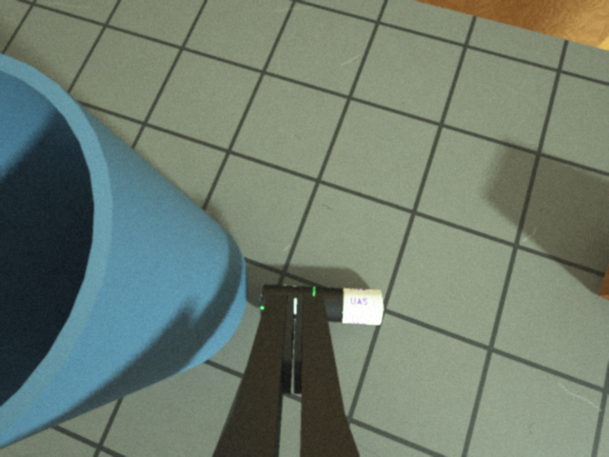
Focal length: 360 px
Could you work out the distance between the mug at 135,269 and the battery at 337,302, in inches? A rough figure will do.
4 inches
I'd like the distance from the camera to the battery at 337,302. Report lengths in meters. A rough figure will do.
0.15 meters
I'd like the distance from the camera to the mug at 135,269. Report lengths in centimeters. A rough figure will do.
7 centimeters
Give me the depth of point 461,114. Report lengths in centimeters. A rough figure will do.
18 centimeters
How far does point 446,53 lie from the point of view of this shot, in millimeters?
188 millimeters
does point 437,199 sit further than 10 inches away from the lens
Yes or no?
no
